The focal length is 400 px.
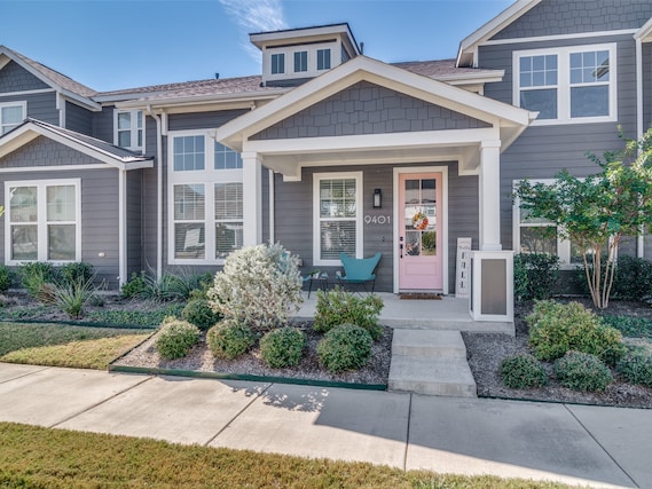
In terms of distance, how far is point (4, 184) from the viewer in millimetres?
9286

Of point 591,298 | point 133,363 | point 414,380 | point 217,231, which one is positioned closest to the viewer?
point 414,380

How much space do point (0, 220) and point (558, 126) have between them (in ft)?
40.3

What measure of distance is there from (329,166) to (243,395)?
527 cm

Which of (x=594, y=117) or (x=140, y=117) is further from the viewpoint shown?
(x=140, y=117)

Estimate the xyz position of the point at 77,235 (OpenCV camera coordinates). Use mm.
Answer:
(-5478, -201, 8947)

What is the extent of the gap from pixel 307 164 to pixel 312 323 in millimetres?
3668

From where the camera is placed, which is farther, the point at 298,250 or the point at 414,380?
the point at 298,250

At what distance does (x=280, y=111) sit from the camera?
230 inches

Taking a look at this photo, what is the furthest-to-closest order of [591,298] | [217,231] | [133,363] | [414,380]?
[217,231] → [591,298] → [133,363] → [414,380]

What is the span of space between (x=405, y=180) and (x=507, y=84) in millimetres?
2863

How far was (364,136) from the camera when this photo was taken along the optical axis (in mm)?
5642

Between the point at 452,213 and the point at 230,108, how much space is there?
17.1 ft

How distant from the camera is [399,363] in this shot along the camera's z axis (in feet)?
14.9

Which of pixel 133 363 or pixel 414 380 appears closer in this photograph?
pixel 414 380

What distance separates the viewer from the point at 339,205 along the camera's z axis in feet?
26.9

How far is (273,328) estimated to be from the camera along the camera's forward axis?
521 centimetres

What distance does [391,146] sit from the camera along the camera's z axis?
5603mm

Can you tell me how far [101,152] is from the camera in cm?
856

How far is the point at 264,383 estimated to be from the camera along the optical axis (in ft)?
14.4

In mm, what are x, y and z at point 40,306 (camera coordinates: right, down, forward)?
(-5285, 1149, 7542)

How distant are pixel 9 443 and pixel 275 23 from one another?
31.7 ft

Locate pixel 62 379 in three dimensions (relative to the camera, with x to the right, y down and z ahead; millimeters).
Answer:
(-2942, 1512, 4538)
